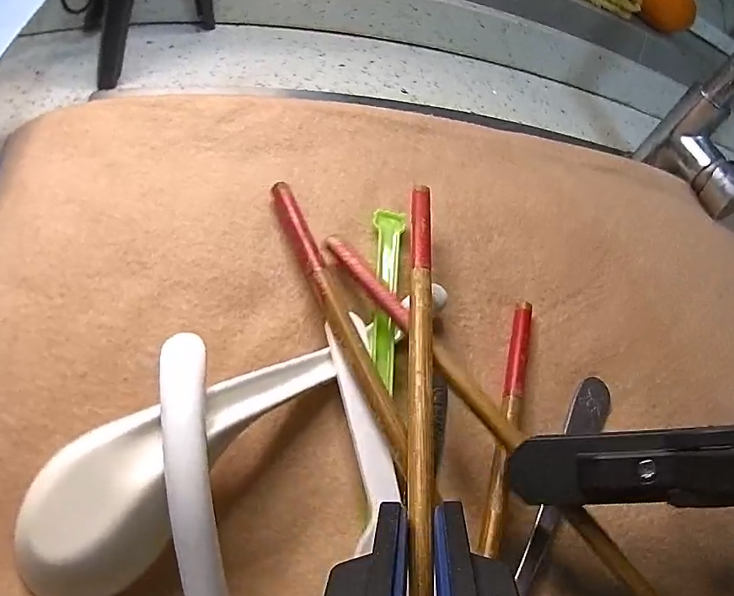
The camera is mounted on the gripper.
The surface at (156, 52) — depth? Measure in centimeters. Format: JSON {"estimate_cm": 31.5}
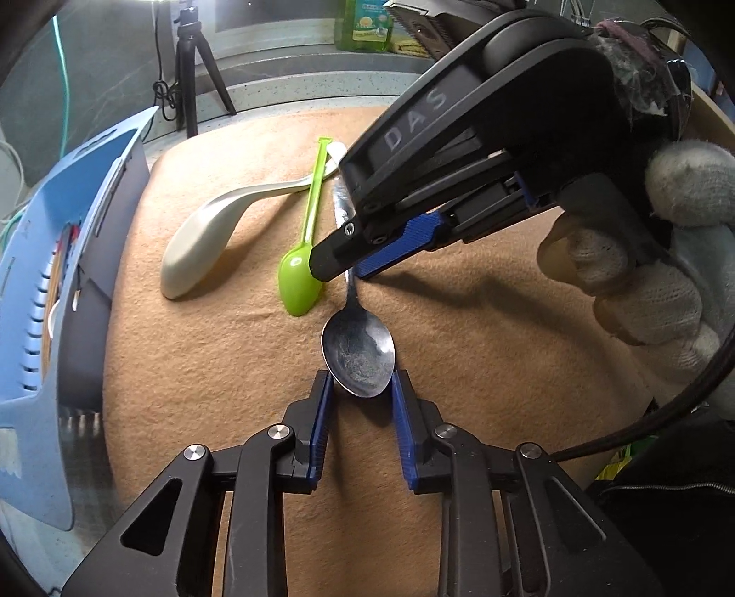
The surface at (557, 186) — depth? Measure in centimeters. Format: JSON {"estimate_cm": 7.4}
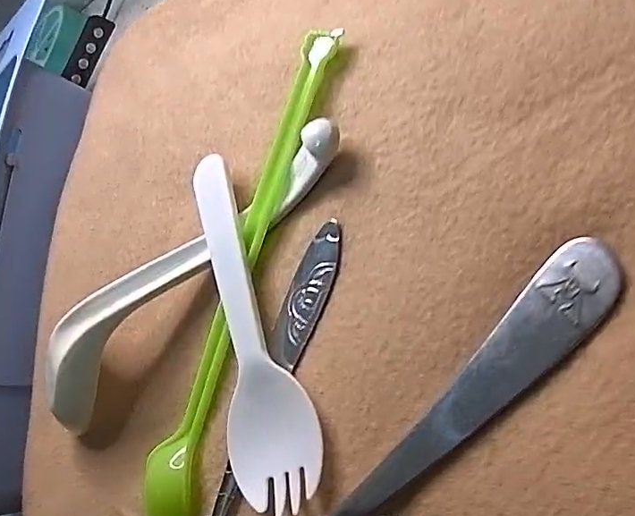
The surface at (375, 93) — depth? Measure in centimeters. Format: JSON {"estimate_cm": 15.2}
